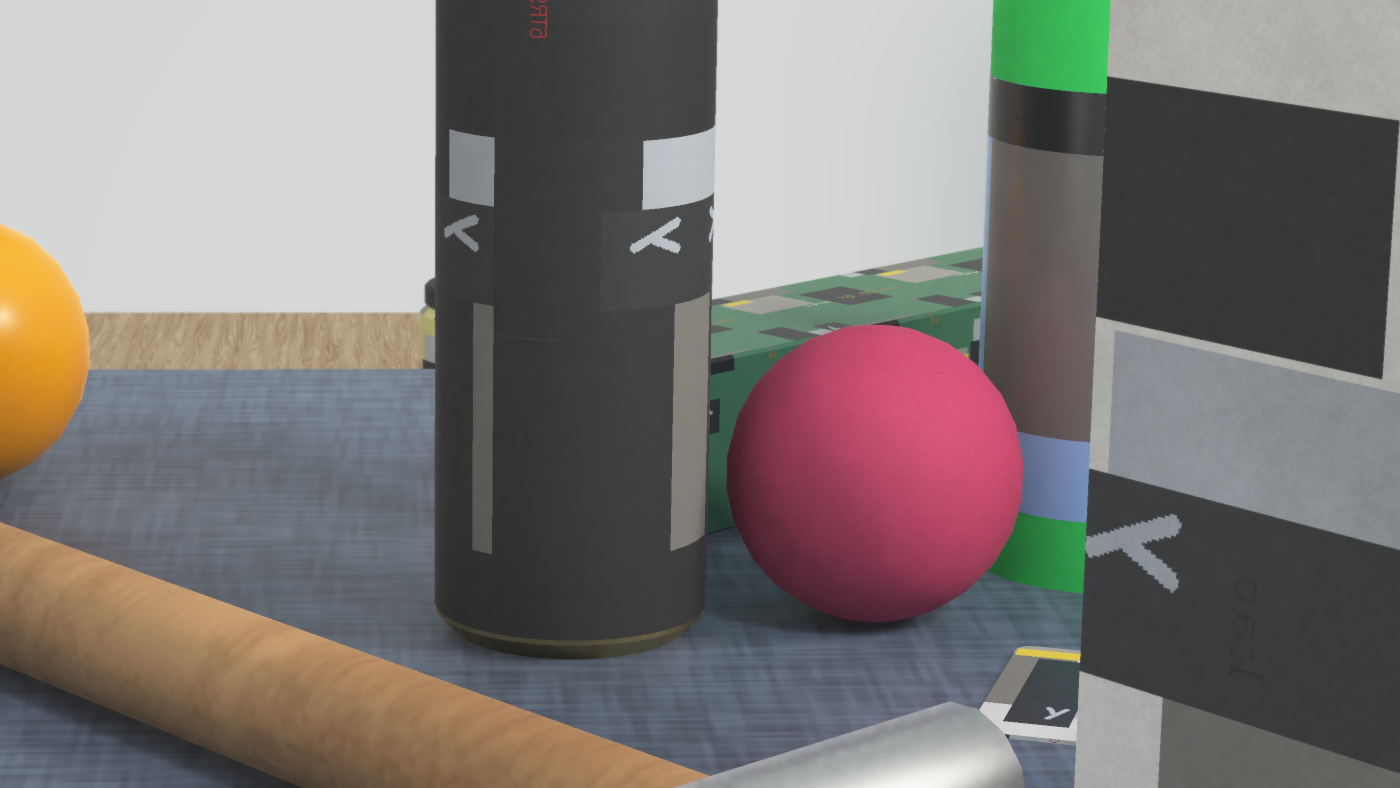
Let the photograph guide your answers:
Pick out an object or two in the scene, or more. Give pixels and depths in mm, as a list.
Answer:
- ball (874,473): 646 mm

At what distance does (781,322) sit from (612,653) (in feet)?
0.455

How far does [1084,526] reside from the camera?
698 mm

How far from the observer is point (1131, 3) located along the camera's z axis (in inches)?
16.03

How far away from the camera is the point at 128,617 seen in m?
0.596

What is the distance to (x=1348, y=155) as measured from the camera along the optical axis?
38.6cm

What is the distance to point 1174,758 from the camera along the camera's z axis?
419 mm

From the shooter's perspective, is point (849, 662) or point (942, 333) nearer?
point (849, 662)

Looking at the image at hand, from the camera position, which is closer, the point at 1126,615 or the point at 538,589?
the point at 1126,615

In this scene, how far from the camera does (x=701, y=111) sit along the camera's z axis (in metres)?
0.638

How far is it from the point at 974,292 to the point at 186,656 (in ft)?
0.916

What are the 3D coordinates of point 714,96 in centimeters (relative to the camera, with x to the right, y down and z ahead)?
(0.3, -5.6, 64.5)

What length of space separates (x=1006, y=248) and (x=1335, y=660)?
0.306 metres

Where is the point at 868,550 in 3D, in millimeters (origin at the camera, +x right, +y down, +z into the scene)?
(32, 30, 650)

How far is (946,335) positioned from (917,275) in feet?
0.134

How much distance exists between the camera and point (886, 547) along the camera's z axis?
65.0cm

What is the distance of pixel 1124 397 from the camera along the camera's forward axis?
417mm

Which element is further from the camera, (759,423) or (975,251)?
(975,251)
